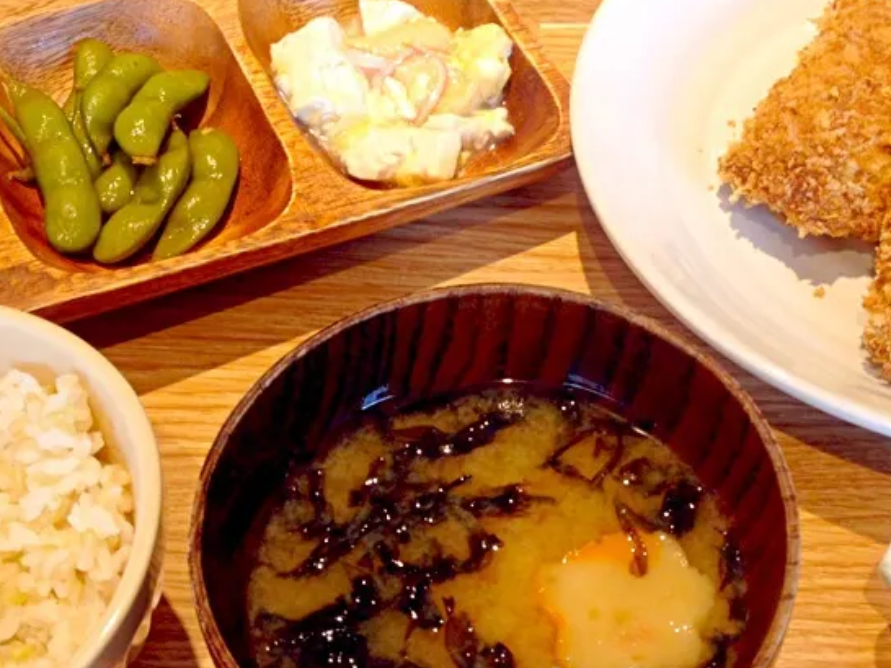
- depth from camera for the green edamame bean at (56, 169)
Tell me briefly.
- Around 387 mm.
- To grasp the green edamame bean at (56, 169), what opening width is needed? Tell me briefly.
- Somewhere near 13 mm.
